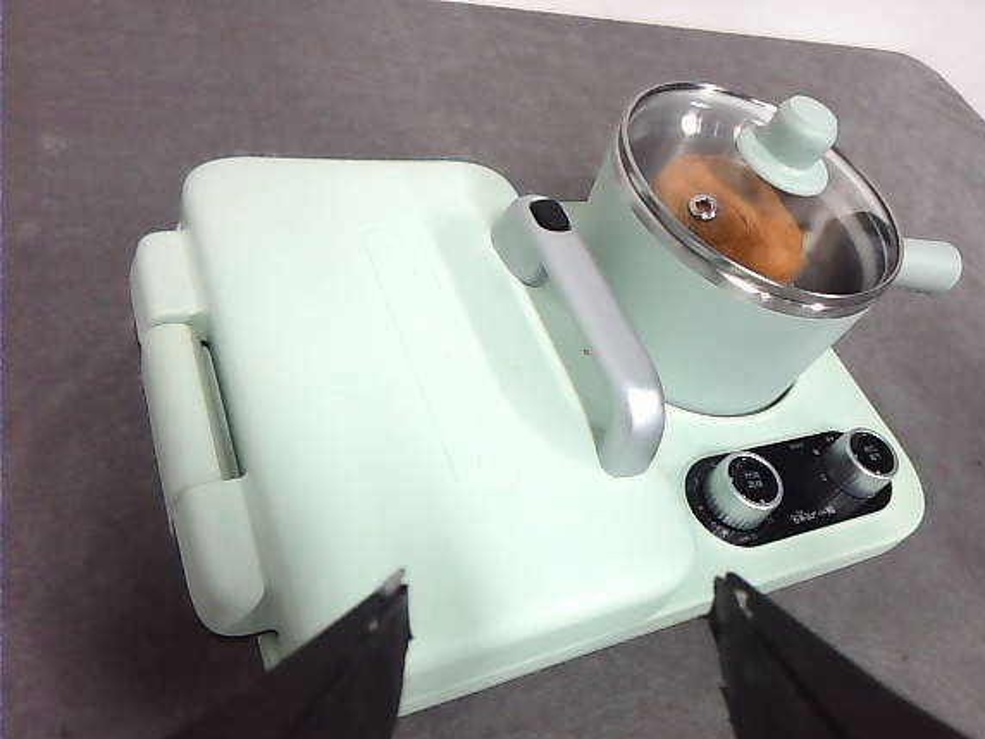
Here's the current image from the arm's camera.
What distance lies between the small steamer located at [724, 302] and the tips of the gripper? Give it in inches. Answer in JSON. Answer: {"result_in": 10.1}
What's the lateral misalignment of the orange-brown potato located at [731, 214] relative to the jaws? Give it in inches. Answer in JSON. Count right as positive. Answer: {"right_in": 3.1}
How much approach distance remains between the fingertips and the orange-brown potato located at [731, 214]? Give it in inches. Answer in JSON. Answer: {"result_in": 11.2}
